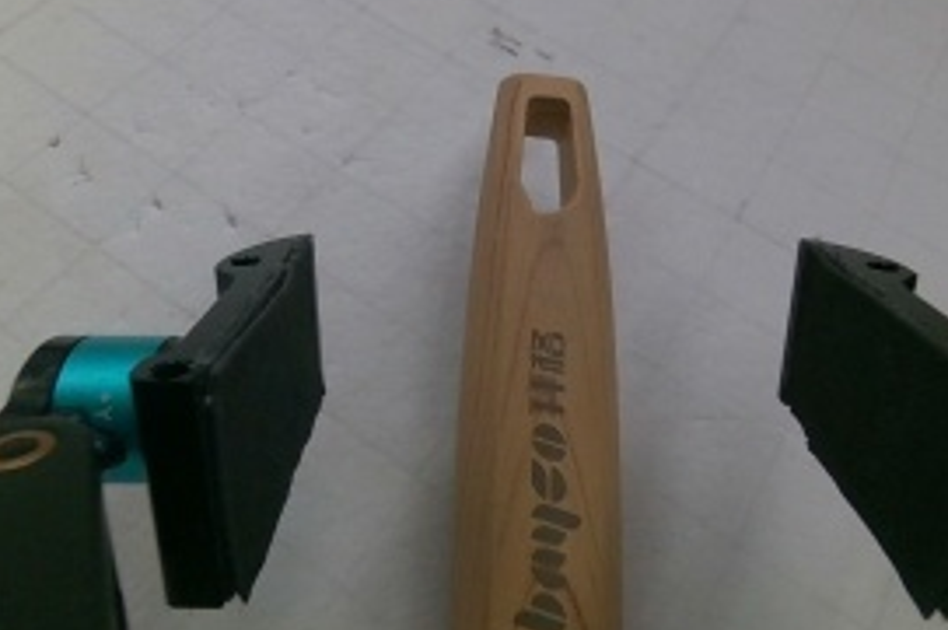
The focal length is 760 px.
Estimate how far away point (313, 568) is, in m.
0.11
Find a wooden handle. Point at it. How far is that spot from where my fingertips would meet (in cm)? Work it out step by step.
Where the fingertips would meet: pixel (544, 301), depth ~ 11.4 cm
Wooden handle: pixel (536, 607), depth ~ 9.5 cm
Forward = object depth - fingertip depth = 9.5 - 11.4 = -1.9 cm
Right of the fingertips ~ -0.2 cm
Down from the fingertips ~ 3.7 cm
Total distance = sqrt(forward**2 + right**2 + down**2) = sqrt((-1.9)**2 + (-0.2)**2 + 3.7**2) = 4.2 cm
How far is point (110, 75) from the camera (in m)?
0.16
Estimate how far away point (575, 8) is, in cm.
18.2
